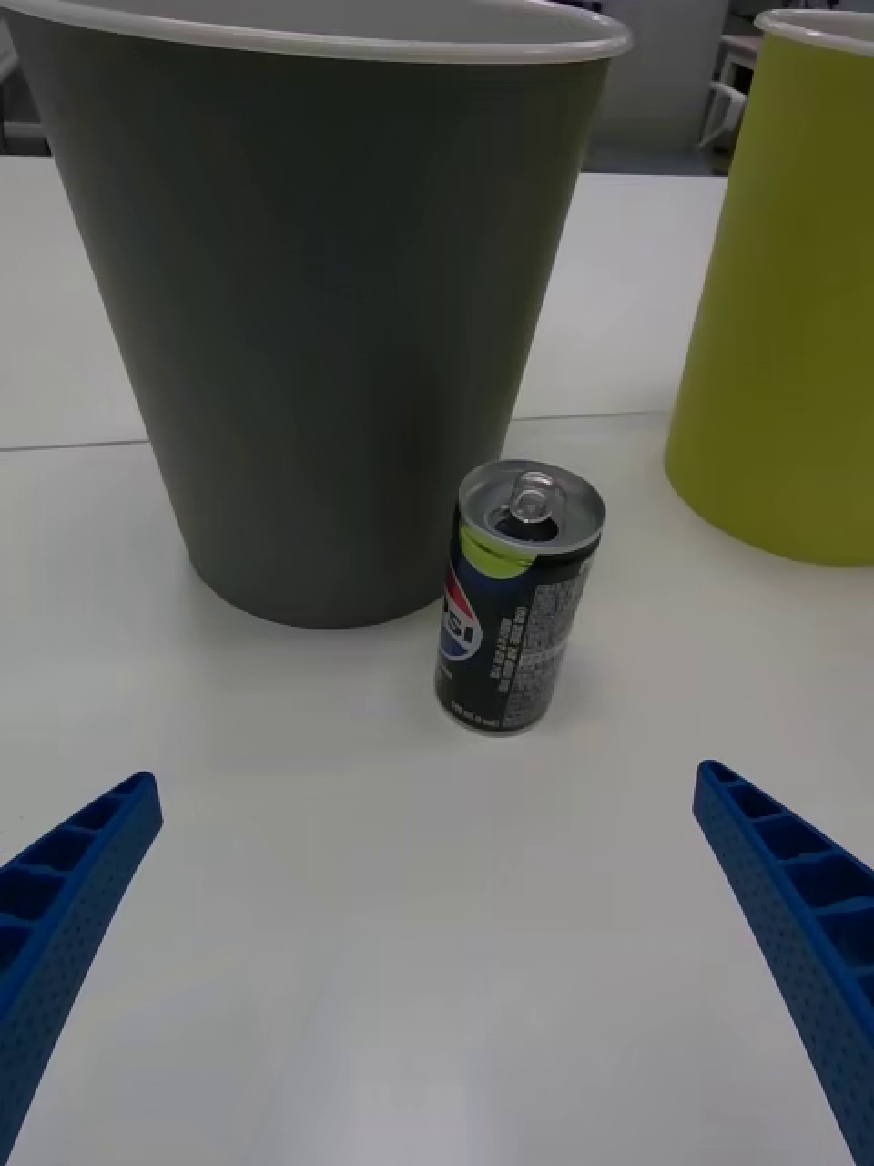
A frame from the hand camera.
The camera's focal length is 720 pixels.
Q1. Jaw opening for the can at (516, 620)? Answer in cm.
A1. That'd be about 4.8 cm.

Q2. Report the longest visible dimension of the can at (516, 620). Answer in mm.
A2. Estimated 114 mm.

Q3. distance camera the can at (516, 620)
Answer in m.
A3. Estimated at 0.254 m.

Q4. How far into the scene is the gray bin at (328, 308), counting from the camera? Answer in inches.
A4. It's roughly 8.7 in from the lens.

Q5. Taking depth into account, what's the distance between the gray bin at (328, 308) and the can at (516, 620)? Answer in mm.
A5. I'd say 120 mm.

